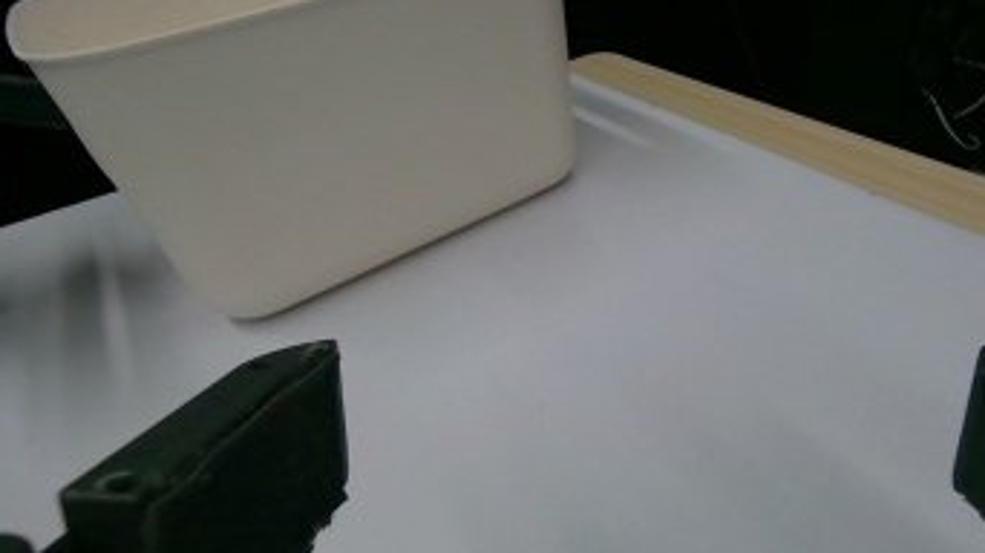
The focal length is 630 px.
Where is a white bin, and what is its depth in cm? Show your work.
Pixel: (318, 110)
Endpoints: (84, 142), (571, 142)
Apparent size = 571 − 84 = 487 px
Physical size ≈ 24.5 cm
Depth = focal length × physical size / apparent size = 630 × 24.5 / 487 = 31.7 cm
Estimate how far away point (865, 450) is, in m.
0.242
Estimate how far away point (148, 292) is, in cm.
37.8
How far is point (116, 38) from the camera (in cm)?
37.0
